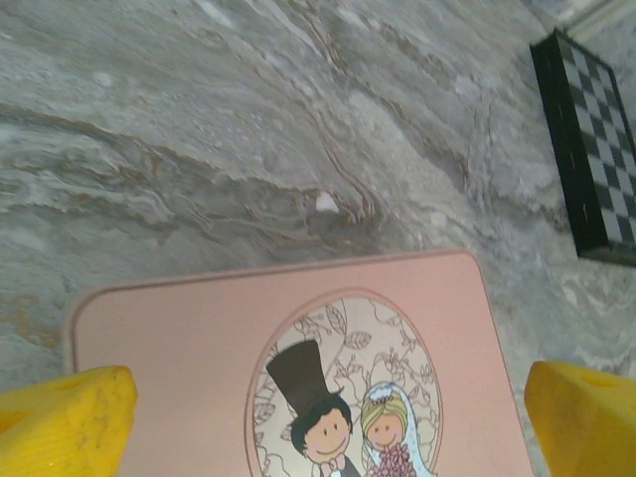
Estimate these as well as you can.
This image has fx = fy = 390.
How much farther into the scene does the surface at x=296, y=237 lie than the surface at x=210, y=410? about 14.4 centimetres
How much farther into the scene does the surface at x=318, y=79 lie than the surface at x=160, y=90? about 8.4 centimetres
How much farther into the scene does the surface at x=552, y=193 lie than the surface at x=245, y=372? about 36.5 centimetres
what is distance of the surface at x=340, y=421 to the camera about 18.5 centimetres
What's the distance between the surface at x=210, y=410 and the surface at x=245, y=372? about 2.1 centimetres
